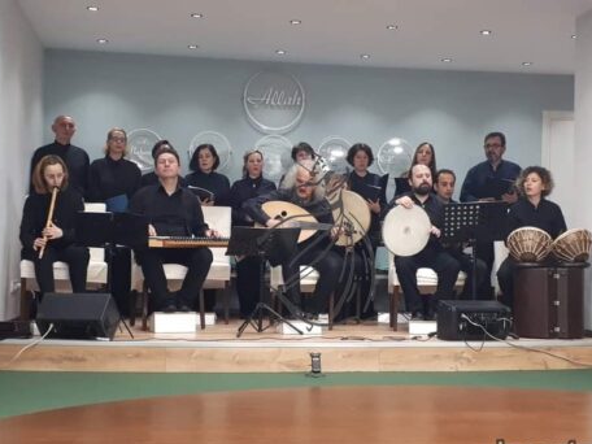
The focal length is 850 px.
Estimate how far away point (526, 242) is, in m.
6.590
